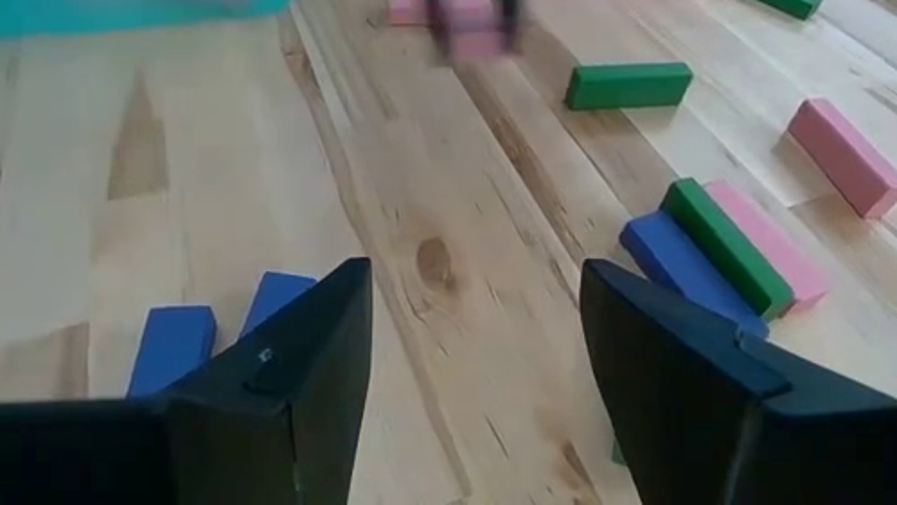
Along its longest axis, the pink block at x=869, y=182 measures 7.4 centimeters.
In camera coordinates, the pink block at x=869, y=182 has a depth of 31.2 centimeters.
